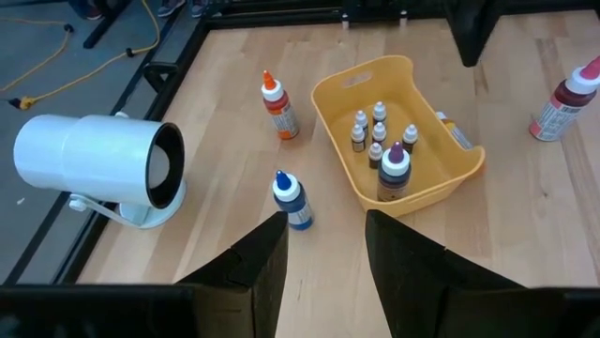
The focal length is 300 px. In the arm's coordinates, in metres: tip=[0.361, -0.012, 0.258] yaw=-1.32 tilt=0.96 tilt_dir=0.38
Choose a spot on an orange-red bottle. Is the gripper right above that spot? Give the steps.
Orange-red bottle: pixel (277, 104)
Spot straight below the gripper: (356, 328)
Gap right in the image ≈ -0.078 m
Gap up in the image ≈ 0.264 m
Image right, in the arm's axes = (cos(yaw), sin(yaw)) = (cos(-1.32), sin(-1.32)) = (0.248, -0.969)
Image up, in the arm's axes = (-sin(yaw), cos(yaw)) = (0.969, 0.248)
Move = gap right × image right + gap up × image up = -0.078 × (0.248, -0.969) + 0.264 × (0.969, 0.248) = (0.236, 0.141) m
Target = tip + move = (0.361, -0.012) + (0.236, 0.141) = (0.597, 0.129) m
Length of the move = √(0.236² + 0.141²) = 0.275 m
Lined up (within 0.02 m)? 0.275 ≥ 0.02, so no
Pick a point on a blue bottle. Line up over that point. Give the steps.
Blue bottle: pixel (288, 189)
Spot straight below the gripper: (356, 328)
Gap right in the image ≈ -0.056 m
Gap up in the image ≈ 0.120 m
Image right, in the arm's axes = (cos(yaw), sin(yaw)) = (cos(-1.32), sin(-1.32)) = (0.248, -0.969)
Image up, in the arm's axes = (-sin(yaw), cos(yaw)) = (0.969, 0.248)
Move = gap right × image right + gap up × image up = -0.056 × (0.248, -0.969) + 0.120 × (0.969, 0.248) = (0.102, 0.084) m
Target = tip + move = (0.361, -0.012) + (0.102, 0.084) = (0.463, 0.072) m
Length of the move = √(0.102² + 0.084²) = 0.132 m
Already lined up (within 0.02 m)? 0.132 ≥ 0.02, so no
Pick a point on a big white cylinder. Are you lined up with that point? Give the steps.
Big white cylinder: pixel (90, 155)
Spot straight below the gripper: (356, 328)
Gap right in the image ≈ -0.264 m
Gap up in the image ≈ 0.152 m
Image right, in the arm's axes = (cos(yaw), sin(yaw)) = (cos(-1.32), sin(-1.32)) = (0.248, -0.969)
Image up, in the arm's axes = (-sin(yaw), cos(yaw)) = (0.969, 0.248)
Move = gap right × image right + gap up × image up = -0.264 × (0.248, -0.969) + 0.152 × (0.969, 0.248) = (0.082, 0.294) m
Target = tip + move = (0.361, -0.012) + (0.082, 0.294) = (0.443, 0.282) m
Length of the move = √(0.082² + 0.294²) = 0.305 m
Lined up (within 0.02 m)? 0.305 ≥ 0.02, so no
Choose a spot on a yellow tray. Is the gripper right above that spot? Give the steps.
Yellow tray: pixel (376, 81)
Spot straight below the gripper: (356, 328)
Gap right in the image ≈ 0.057 m
Gap up in the image ≈ 0.295 m
Image right, in the arm's axes = (cos(yaw), sin(yaw)) = (cos(-1.32), sin(-1.32)) = (0.248, -0.969)
Image up, in the arm's axes = (-sin(yaw), cos(yaw)) = (0.969, 0.248)
Move = gap right × image right + gap up × image up = 0.057 × (0.248, -0.969) + 0.295 × (0.969, 0.248) = (0.300, 0.018) m
Target = tip + move = (0.361, -0.012) + (0.300, 0.018) = (0.661, 0.006) m
Length of the move = √(0.300² + 0.018²) = 0.301 m
Lined up (within 0.02 m)? 0.301 ≥ 0.02, so no
